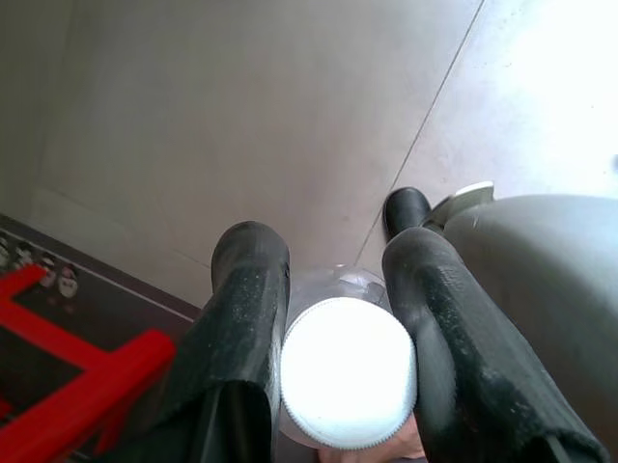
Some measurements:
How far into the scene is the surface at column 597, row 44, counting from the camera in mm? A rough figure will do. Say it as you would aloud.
Five hundred forty-two millimetres.
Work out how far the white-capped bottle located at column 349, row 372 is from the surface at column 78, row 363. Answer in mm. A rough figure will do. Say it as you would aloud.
Six hundred seventy-one millimetres.
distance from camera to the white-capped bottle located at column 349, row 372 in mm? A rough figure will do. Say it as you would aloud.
Sixty-nine millimetres.
